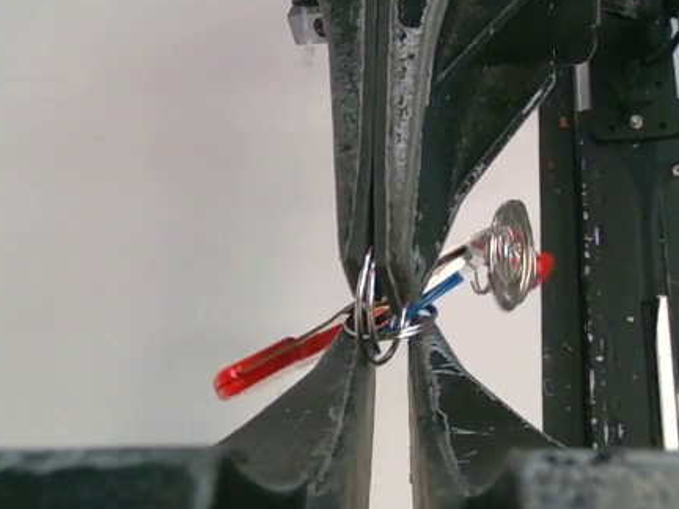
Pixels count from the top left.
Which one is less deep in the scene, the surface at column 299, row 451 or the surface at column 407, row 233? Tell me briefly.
The surface at column 299, row 451, by the look of it.
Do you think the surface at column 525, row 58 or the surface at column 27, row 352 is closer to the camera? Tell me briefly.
It's the surface at column 525, row 58.
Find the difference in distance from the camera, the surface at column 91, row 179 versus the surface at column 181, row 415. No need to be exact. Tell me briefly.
The surface at column 91, row 179 sits 5 inches further back.
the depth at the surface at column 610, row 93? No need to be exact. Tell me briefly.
It's roughly 22 inches from the lens.
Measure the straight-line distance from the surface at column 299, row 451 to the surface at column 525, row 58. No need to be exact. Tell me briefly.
Looks like 4 inches.
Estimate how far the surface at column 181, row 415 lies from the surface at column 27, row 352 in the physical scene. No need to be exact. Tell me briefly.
About 7 inches apart.
